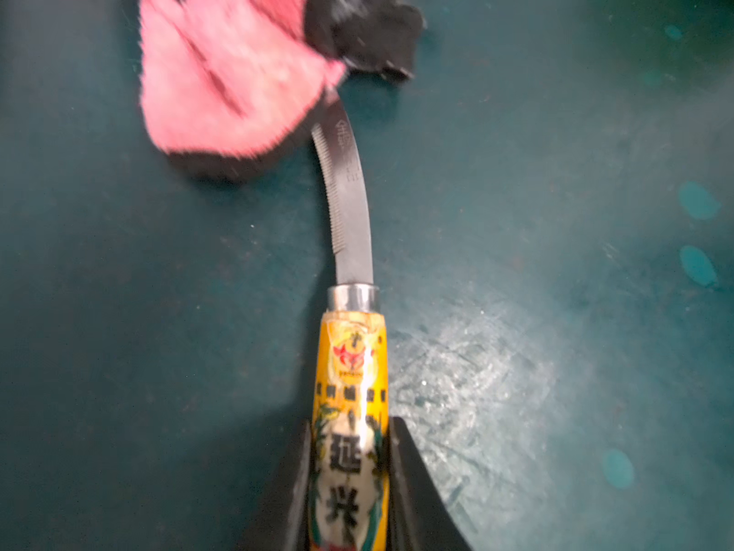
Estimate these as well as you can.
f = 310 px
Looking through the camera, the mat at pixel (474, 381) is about 4.2 inches away.
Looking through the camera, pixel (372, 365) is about 3.0 inches away.
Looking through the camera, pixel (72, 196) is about 3.8 inches away.
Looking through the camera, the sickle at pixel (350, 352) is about 3.0 inches away.
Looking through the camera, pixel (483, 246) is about 4.7 inches away.
